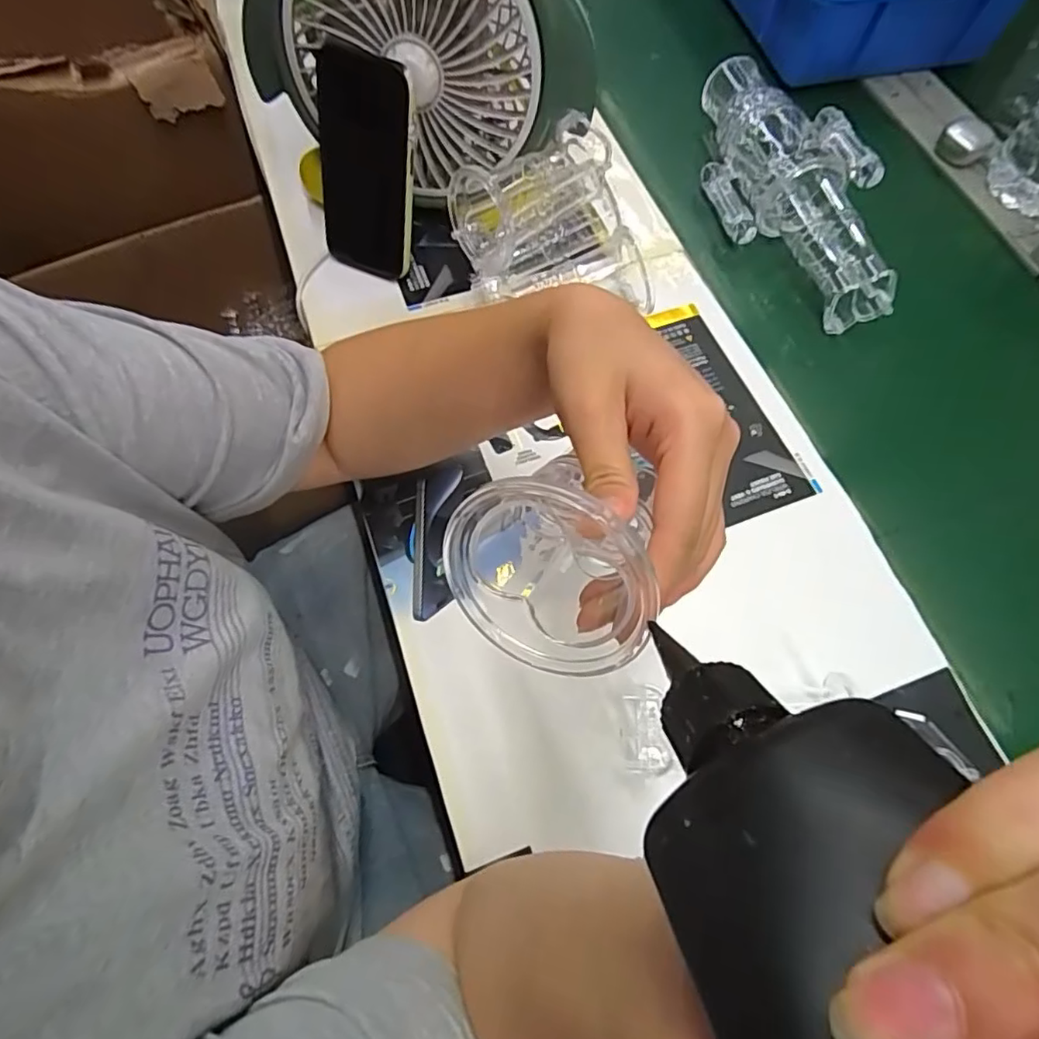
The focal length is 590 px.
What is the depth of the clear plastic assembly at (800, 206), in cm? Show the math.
Edge pixels: (701, 91), (896, 285)
True size across the line of sight ≈ 24.7 cm
Apparent size = √((896 - 701)² + (285 - 91)²) = 275 px
Depth = focal length · true size / apparent size = 590 · 24.7 / 275 = 53.0 cm
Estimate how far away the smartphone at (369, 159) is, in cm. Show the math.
Edge pixels: (361, 48), (372, 275)
True size across the line of sight ≈ 17.9 cm
Apparent size = √((372 - 361)² + (275 - 48)²) = 227 px
Depth = focal length · true size / apparent size = 590 · 17.9 / 227 = 46.5 cm
